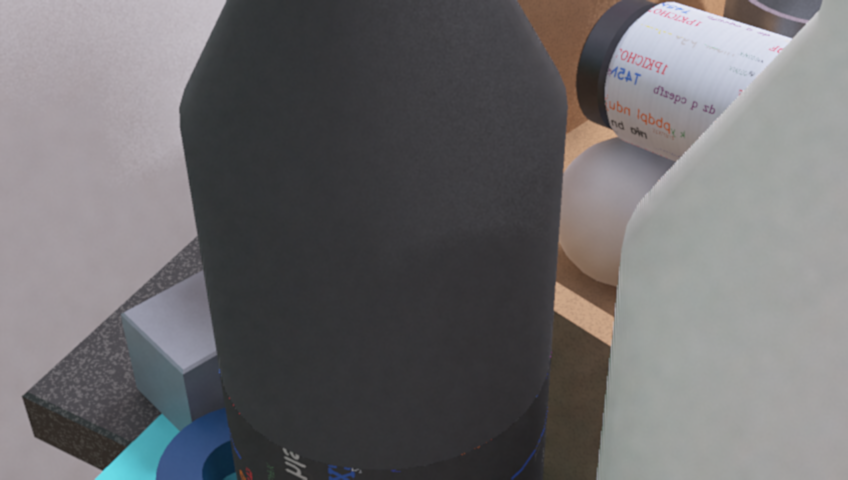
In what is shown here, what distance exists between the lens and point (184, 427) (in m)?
0.507

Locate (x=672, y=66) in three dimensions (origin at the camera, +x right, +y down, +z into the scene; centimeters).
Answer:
(9.7, -6.8, 51.0)

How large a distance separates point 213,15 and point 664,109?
0.602 metres

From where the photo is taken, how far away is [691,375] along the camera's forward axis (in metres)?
0.231

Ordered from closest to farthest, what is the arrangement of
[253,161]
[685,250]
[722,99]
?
[685,250], [253,161], [722,99]

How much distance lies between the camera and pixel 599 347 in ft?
1.309

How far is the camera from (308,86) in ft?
0.855

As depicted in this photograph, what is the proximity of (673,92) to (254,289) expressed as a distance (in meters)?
0.267

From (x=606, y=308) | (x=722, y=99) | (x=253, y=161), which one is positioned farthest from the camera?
(x=606, y=308)

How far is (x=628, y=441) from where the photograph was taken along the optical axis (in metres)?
0.261

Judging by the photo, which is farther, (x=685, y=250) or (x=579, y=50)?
(x=579, y=50)

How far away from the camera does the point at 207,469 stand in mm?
498

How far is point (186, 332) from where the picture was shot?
51.0cm

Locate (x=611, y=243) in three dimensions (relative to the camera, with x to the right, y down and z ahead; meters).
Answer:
(0.079, 0.001, 0.549)

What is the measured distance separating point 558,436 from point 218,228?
190 mm

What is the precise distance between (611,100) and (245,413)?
0.258 metres

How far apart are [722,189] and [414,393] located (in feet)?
0.323

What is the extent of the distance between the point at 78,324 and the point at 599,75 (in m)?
0.601

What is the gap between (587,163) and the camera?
0.560 meters

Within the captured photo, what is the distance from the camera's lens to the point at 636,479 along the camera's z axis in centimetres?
26.2

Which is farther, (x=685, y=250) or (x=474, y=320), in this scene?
(x=474, y=320)

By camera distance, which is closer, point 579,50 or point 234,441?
point 234,441

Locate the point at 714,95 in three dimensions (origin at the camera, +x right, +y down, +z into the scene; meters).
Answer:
(0.110, -0.055, 0.498)
